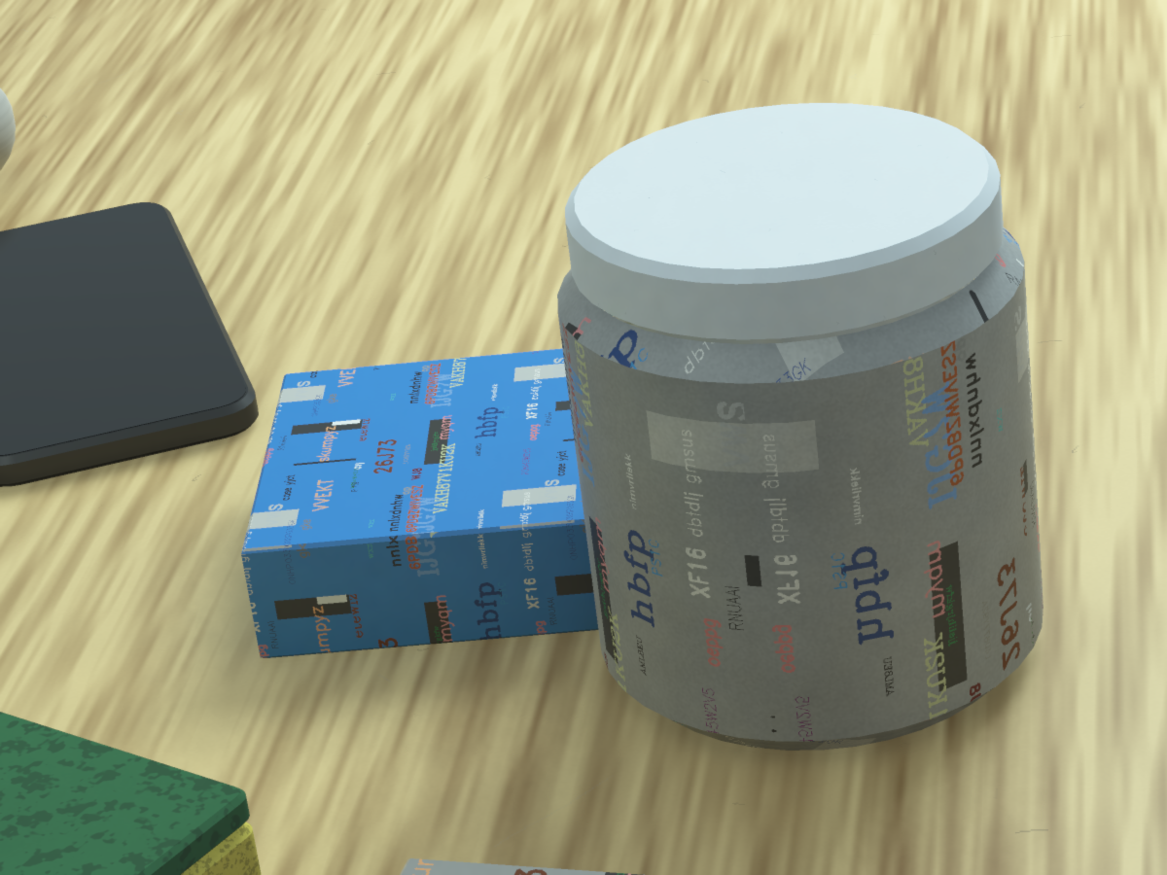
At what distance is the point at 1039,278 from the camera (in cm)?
79.5

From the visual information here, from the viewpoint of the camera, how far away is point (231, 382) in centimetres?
77.5

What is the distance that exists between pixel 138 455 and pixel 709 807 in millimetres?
213

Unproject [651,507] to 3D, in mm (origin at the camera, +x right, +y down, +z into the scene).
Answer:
(13, 13, 600)

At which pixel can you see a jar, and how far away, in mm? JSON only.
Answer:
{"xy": [803, 423], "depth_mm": 579}

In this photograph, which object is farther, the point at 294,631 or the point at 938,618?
the point at 294,631

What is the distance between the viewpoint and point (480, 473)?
2.225ft

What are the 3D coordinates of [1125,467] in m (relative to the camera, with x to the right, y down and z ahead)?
(0.119, 0.006, 0.704)

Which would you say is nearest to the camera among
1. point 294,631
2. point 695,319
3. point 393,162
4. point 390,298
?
point 695,319

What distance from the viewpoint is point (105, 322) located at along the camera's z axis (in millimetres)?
815

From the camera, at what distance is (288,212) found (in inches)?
34.93

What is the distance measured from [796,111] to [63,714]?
19.4 centimetres

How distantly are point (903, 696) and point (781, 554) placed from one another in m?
0.04

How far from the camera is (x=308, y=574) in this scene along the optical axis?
2.172 ft

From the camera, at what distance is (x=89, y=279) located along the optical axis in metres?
0.84

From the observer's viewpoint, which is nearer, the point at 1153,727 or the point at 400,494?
the point at 1153,727

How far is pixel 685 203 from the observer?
0.60 meters
